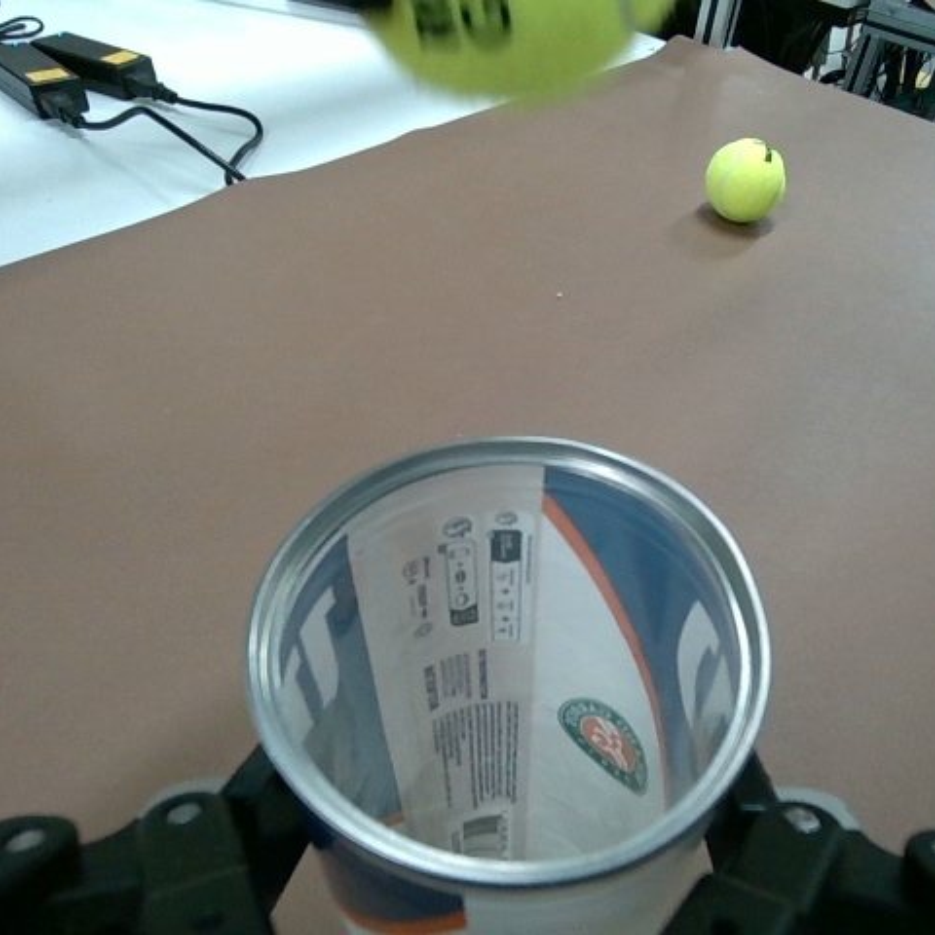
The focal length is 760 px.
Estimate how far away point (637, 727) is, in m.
0.16
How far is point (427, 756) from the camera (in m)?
0.17
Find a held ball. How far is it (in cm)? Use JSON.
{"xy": [511, 37], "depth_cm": 20.2}
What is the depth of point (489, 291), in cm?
53.3
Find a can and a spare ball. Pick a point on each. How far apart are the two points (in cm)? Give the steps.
Can: pixel (511, 673), depth ~ 17.0 cm
Spare ball: pixel (747, 182), depth ~ 61.7 cm
Gap in the image plane ~ 32.8 cm
Depth gap = 61.7 - 17.0 = 44.7 cm
Straight-line distance = sqrt(gap in the image plane**2 + depth gap**2) = sqrt(32.8**2 + 44.7**2) = 55.4 cm
